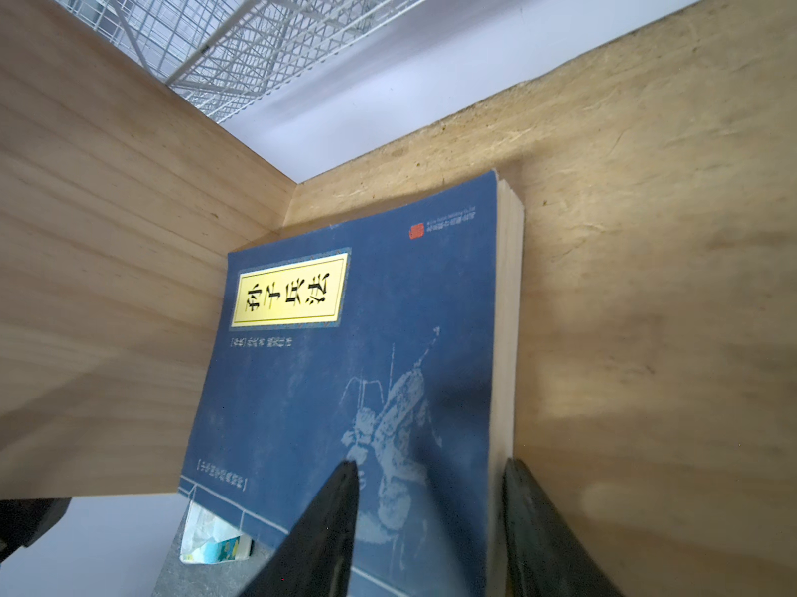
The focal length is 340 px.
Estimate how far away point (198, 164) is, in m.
0.202
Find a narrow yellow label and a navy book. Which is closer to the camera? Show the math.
Narrow yellow label: pixel (292, 293), depth ≈ 16.4 cm
Navy book: pixel (365, 357), depth ≈ 12.4 cm
Depths: 12.4 < 16.4
Answer: navy book
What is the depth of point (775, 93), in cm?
9.4
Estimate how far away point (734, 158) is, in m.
0.094
